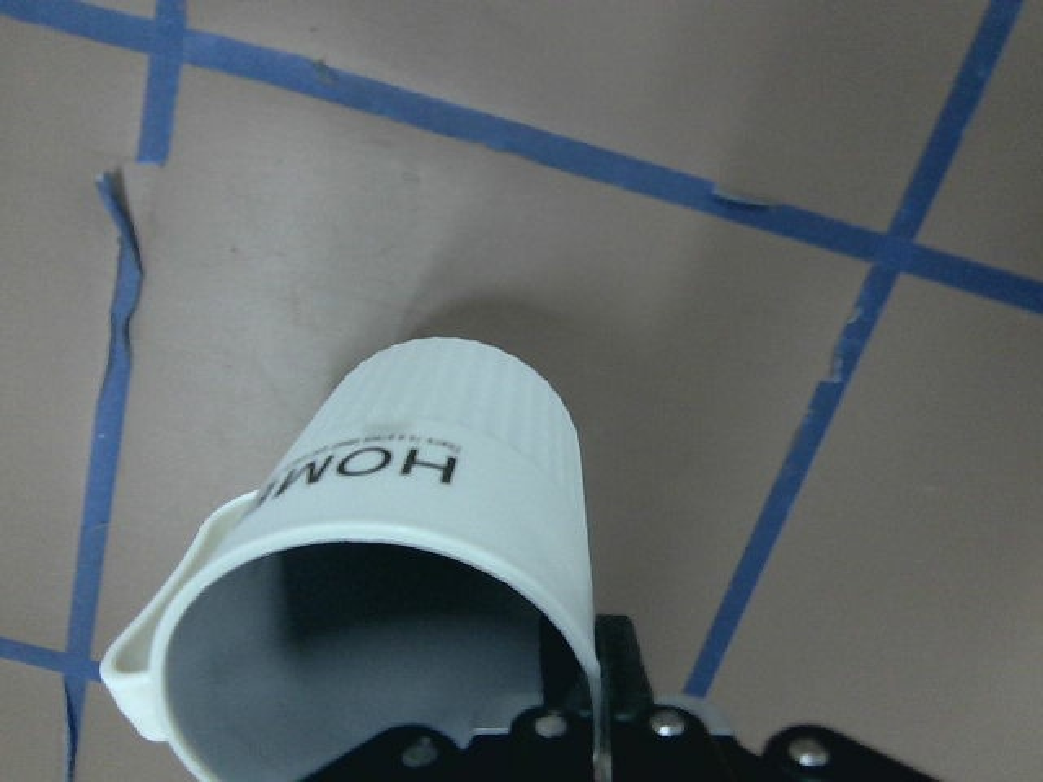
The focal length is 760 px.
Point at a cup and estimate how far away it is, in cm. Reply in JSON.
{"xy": [396, 579], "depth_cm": 21.1}
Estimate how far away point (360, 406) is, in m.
0.163
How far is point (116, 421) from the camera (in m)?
0.271
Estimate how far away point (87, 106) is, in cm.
23.8
